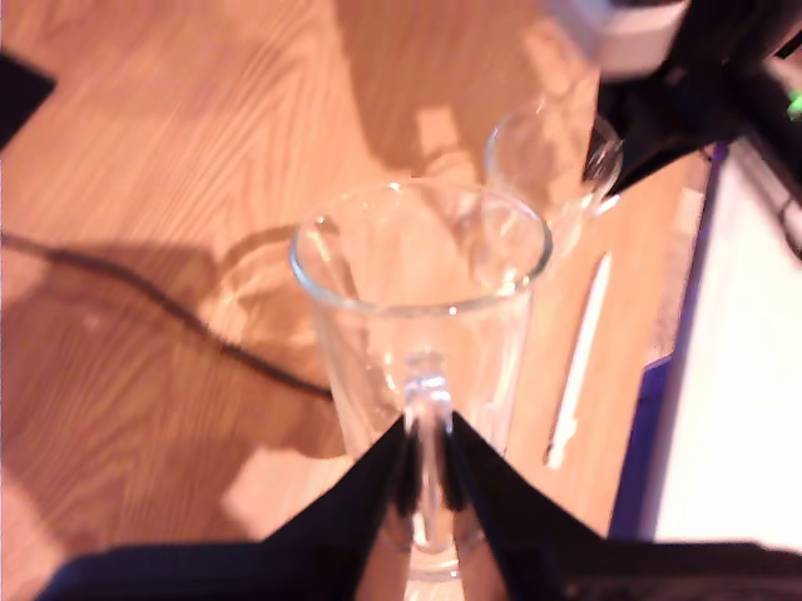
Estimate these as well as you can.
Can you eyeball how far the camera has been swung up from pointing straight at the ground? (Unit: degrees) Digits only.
17

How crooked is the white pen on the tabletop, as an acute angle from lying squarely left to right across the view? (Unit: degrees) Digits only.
71

